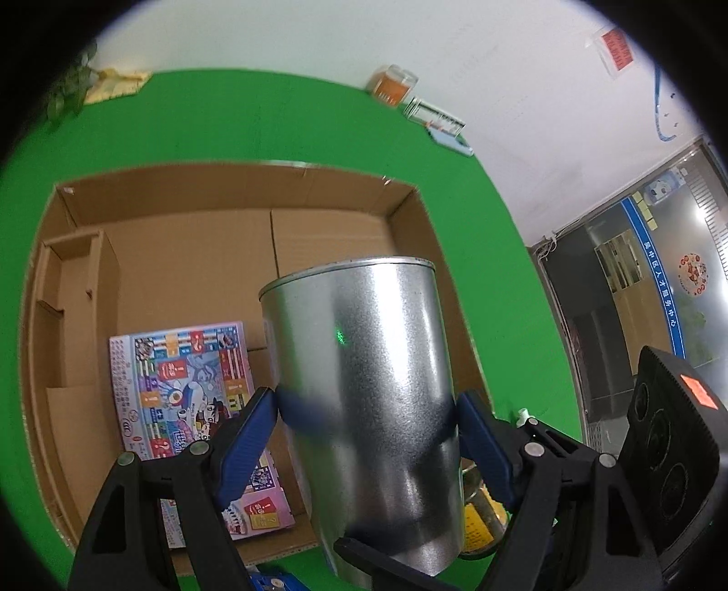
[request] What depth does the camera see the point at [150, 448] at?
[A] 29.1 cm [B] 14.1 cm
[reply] B
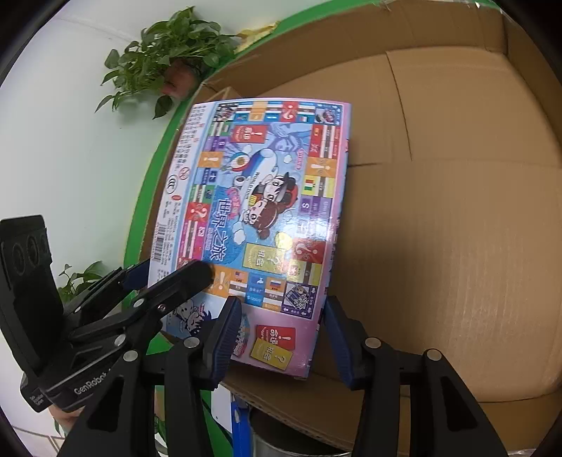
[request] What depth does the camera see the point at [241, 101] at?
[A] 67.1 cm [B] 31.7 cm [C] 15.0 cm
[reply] C
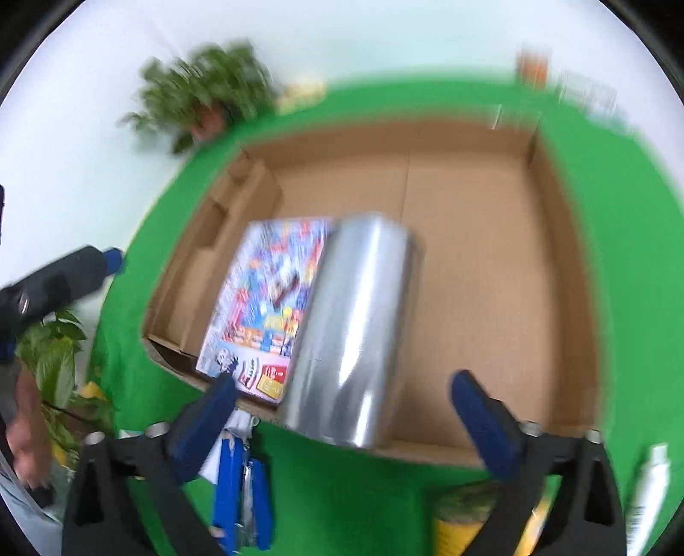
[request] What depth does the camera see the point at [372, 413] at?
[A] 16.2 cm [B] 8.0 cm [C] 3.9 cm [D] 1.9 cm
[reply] A
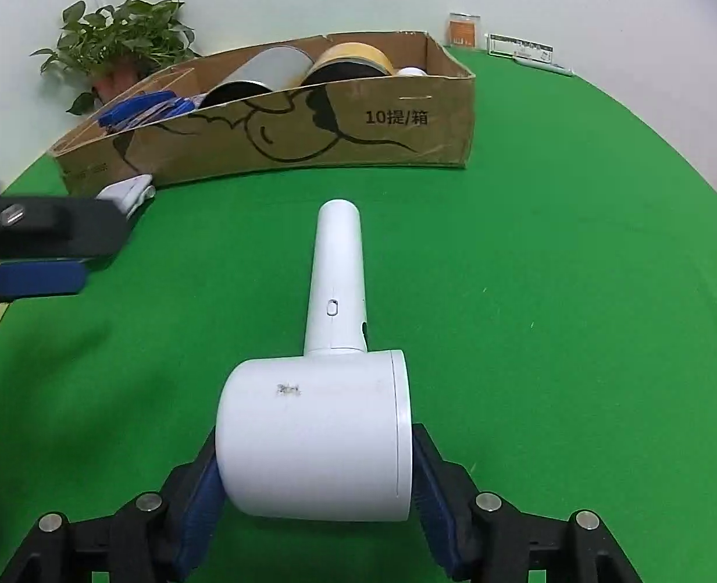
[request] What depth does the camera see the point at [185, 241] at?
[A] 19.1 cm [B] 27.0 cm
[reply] B
